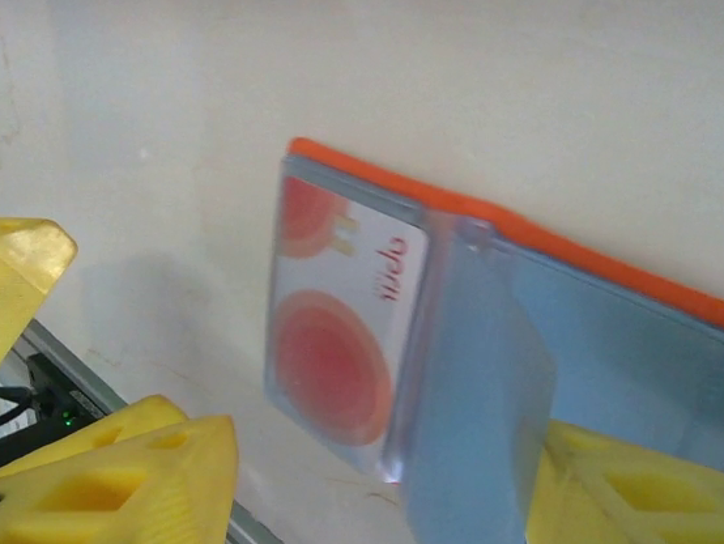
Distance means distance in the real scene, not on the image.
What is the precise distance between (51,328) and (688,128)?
0.429 m

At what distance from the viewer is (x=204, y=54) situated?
188mm

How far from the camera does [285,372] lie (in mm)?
188

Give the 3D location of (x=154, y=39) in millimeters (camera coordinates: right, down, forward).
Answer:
(-85, -95, 206)

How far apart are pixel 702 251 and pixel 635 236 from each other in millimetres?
13

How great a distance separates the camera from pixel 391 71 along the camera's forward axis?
0.452 ft

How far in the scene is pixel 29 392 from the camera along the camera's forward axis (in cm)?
39.6

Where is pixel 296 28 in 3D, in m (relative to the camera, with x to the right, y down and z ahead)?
(-0.020, -0.075, 0.156)

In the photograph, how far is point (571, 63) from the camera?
10.8 cm

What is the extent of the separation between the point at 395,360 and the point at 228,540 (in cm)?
19.5

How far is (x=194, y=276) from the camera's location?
23.3 centimetres

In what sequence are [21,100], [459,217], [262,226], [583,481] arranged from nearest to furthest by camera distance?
[583,481]
[459,217]
[262,226]
[21,100]

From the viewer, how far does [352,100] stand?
149mm

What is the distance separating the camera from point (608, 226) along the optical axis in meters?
0.112

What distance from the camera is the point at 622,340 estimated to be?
0.348 ft

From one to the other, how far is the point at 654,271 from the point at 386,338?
7.1 cm

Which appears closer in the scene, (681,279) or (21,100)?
(681,279)

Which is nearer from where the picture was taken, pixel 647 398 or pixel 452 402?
pixel 647 398

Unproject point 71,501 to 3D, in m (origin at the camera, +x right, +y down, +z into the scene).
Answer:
(-0.040, 0.031, 0.071)

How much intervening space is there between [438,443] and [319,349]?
4.8 cm

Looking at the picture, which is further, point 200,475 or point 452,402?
point 452,402

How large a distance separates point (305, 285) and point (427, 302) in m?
0.047

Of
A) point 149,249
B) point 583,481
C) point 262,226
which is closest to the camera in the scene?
point 583,481
